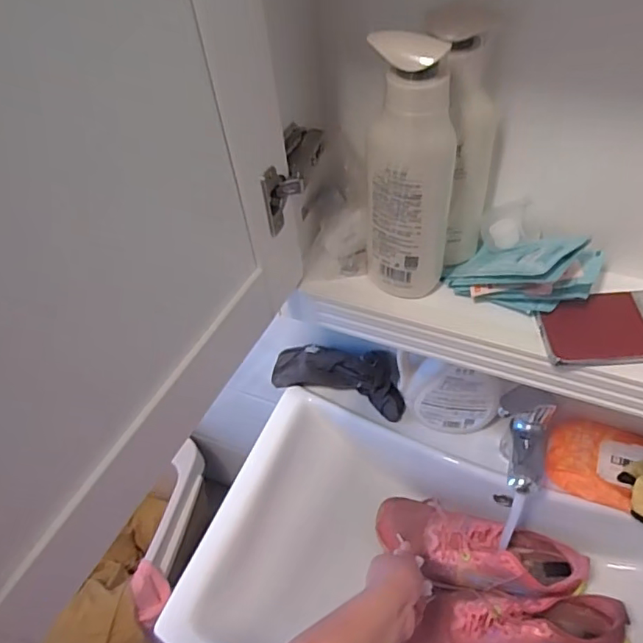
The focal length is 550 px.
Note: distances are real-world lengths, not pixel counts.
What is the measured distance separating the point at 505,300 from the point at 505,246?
63 mm

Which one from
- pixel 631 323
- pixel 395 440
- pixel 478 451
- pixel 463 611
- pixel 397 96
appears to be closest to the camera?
pixel 397 96

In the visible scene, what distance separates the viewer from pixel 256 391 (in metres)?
1.45

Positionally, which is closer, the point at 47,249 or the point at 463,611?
the point at 47,249

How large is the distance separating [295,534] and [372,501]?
14.4 cm

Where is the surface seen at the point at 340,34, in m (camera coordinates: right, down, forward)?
(0.019, -0.248, 0.512)

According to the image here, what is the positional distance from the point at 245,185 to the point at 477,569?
1.969 ft

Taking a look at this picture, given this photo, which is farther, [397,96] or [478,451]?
[478,451]

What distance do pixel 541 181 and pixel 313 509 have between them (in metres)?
0.55

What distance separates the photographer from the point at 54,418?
0.34m

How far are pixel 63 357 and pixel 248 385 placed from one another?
1.11 meters

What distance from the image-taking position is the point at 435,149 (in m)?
0.44

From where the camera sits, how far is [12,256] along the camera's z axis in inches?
11.47

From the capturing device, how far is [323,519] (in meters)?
0.81

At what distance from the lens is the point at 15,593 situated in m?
0.33

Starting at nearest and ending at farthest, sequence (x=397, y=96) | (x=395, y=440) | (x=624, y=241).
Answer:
(x=397, y=96) → (x=624, y=241) → (x=395, y=440)

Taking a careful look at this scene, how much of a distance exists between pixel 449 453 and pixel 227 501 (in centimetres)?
33.7

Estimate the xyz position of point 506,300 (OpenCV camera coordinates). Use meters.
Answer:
(0.179, -0.017, 0.518)

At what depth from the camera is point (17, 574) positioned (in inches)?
12.90

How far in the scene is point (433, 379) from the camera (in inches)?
28.60

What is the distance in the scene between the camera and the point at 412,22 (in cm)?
44.2

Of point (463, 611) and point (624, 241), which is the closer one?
point (624, 241)

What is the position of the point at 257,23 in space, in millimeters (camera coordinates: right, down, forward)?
(-40, -195, 390)
